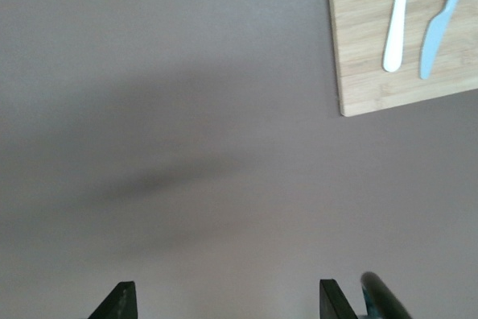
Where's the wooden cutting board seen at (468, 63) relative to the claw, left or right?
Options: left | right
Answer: right
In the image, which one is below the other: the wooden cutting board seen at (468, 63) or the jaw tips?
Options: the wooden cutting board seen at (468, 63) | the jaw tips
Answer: the jaw tips
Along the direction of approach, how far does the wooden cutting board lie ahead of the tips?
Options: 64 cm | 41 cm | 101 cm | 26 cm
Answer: 26 cm
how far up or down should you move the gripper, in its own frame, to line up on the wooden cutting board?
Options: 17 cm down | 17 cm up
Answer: 17 cm up
